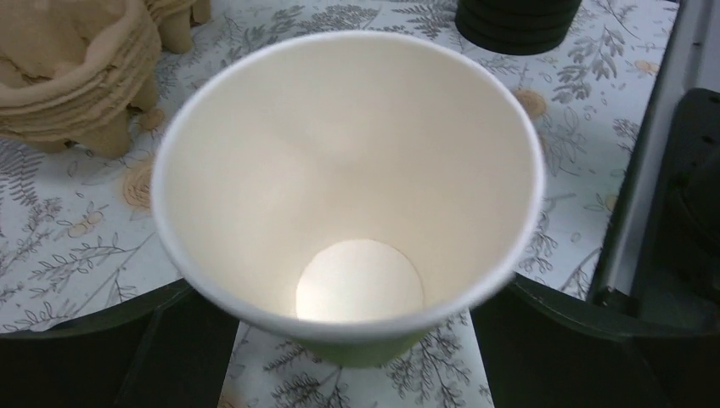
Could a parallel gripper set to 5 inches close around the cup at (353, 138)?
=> yes
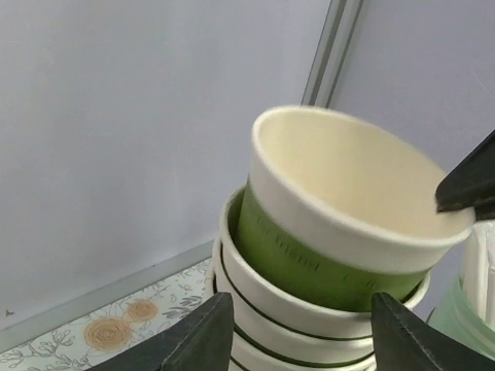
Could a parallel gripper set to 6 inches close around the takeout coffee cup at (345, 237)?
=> yes
